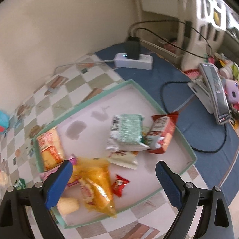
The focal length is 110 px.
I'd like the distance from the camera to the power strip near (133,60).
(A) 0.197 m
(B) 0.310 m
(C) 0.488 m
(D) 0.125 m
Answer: B
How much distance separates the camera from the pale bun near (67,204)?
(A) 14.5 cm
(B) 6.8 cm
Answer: A
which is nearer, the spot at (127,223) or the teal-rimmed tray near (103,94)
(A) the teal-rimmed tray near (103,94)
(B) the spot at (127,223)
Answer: B
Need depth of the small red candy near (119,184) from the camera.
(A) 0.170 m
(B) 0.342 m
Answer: A
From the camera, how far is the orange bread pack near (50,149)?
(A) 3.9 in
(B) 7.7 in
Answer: B
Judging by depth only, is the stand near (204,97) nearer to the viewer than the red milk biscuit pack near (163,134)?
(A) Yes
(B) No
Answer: B
